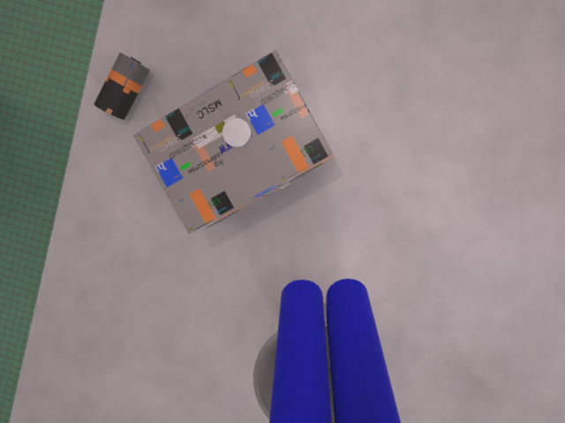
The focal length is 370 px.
Is the battery at (x=122, y=86) farther from the camera than the box at (x=224, y=168), or is it the other way around?
=> The battery.
The coin at (x=237, y=132) and the surface at (x=21, y=190): which of them is farther from the lens?
=> The surface at (x=21, y=190).
need distance the box at (x=224, y=168) to the coin at (x=237, y=132)
=> 1.1 inches.
What's nearer the camera in this picture, the surface at (x=366, y=64) or the surface at (x=281, y=104)?
=> The surface at (x=281, y=104).
How far is the surface at (x=281, y=104) to the battery at (x=122, y=86)?
=> 5.8 inches.
